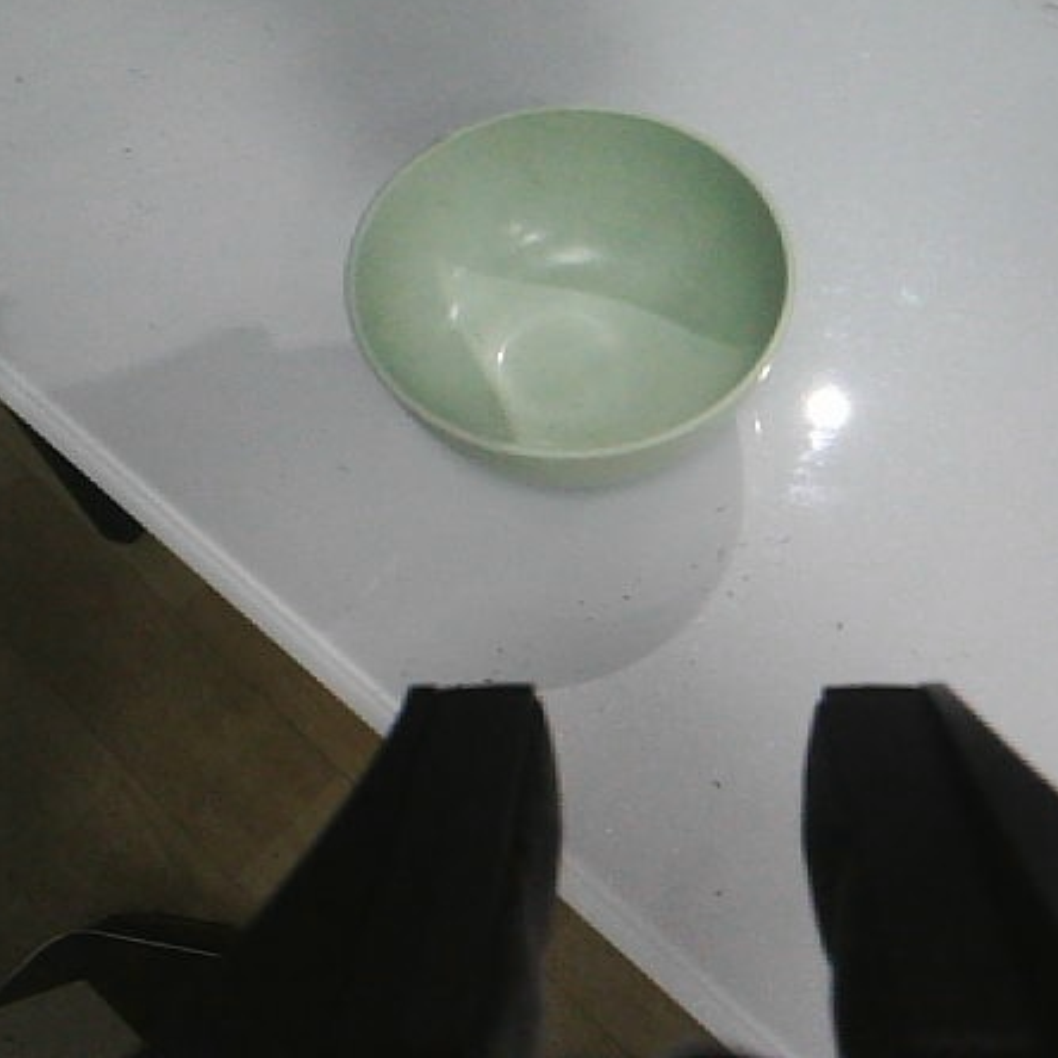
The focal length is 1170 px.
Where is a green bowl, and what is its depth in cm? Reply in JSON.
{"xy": [568, 277], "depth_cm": 40.6}
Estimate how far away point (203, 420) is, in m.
0.39
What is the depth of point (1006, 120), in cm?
47.0
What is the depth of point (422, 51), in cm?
48.1
